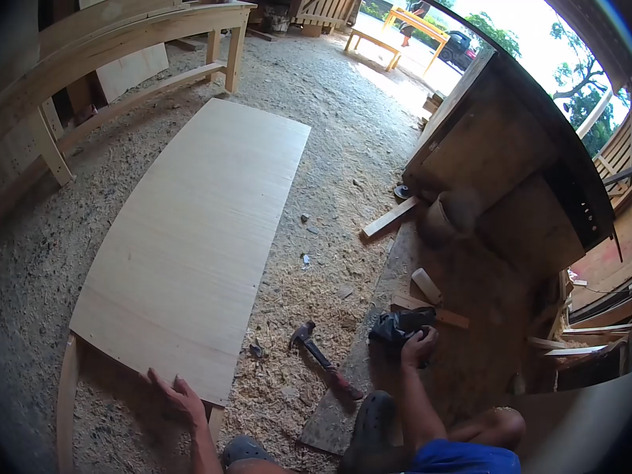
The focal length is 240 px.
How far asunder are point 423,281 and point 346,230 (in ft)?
1.13

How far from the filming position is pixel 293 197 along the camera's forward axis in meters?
0.88

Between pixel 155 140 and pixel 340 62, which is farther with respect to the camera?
pixel 340 62

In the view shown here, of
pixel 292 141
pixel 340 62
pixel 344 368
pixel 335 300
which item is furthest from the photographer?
pixel 340 62

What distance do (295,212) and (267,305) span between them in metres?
0.34

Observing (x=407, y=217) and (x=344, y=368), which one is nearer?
(x=344, y=368)

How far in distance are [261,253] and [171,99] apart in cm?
95.7

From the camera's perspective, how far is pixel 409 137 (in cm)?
135.7

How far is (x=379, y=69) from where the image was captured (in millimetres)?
2031

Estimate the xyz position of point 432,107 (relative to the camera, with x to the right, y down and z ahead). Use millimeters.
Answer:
(891, -974, 1492)

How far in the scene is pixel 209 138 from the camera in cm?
76.4

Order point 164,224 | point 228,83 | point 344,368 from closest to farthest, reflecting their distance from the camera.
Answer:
point 164,224
point 344,368
point 228,83

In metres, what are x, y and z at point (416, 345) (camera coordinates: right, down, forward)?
(0.269, 0.287, 0.558)

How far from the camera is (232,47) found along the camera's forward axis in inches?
32.65

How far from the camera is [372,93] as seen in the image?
61.10 inches

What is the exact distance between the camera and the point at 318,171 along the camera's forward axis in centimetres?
97.3

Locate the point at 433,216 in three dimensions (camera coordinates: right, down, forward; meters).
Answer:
(0.453, -0.076, 0.853)

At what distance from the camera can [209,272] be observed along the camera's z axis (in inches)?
21.76

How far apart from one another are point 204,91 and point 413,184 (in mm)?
1191

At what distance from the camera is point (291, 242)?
0.79 metres

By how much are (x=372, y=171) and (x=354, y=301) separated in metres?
0.64

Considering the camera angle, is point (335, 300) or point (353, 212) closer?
point (335, 300)

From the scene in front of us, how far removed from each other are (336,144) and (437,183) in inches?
20.53
